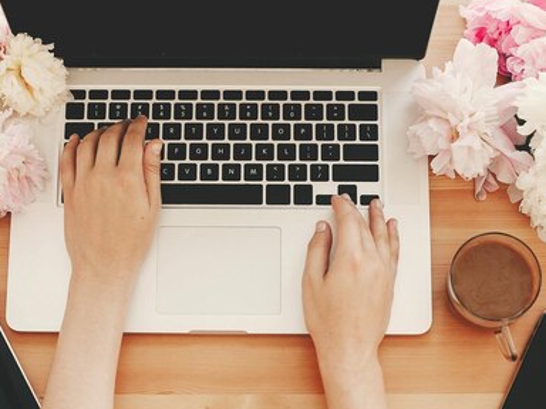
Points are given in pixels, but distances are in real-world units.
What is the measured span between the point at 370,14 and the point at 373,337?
336 millimetres

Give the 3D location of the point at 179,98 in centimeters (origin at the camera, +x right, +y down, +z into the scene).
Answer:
(-11, -12, 85)

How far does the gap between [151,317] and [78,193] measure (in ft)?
0.54

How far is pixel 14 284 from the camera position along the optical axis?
2.64 ft

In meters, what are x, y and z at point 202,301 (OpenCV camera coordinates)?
(-0.08, 0.11, 0.81)

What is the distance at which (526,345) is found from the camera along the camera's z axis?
0.83 m

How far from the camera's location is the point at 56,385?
77cm

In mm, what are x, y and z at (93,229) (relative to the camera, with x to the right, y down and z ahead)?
(-199, 27, 820)

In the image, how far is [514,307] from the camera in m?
0.81

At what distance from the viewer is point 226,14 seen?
30.2 inches

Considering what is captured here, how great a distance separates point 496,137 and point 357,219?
6.7 inches

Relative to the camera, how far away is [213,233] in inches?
32.4

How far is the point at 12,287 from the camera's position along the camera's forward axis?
0.80 meters

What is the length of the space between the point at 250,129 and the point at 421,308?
27cm

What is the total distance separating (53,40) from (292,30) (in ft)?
0.85

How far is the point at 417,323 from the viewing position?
2.70 ft

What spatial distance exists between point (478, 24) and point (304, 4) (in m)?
0.23

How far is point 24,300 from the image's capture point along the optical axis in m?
0.80
